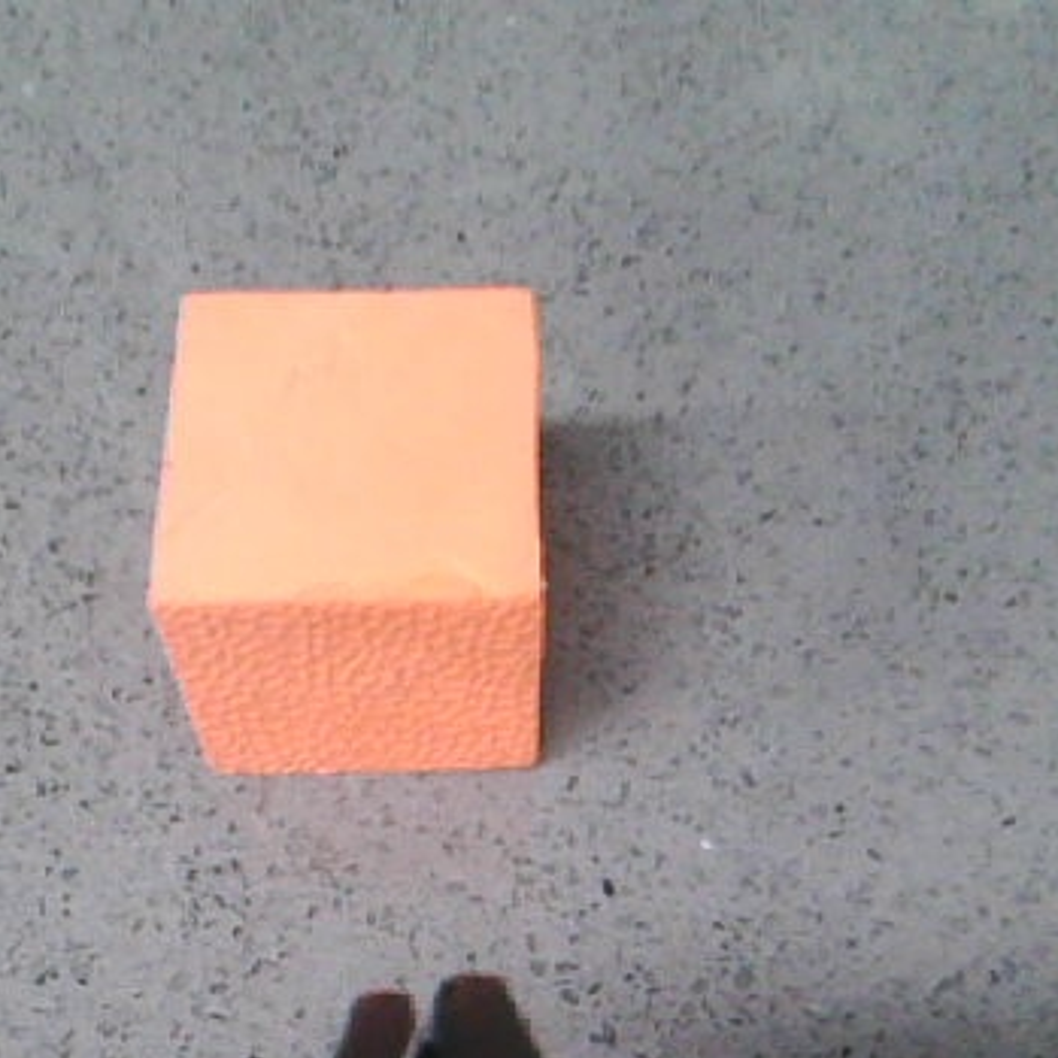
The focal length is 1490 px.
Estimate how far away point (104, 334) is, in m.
0.329
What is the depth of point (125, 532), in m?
0.304
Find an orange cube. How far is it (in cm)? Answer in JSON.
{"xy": [350, 613], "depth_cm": 22.8}
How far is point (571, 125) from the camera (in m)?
0.355
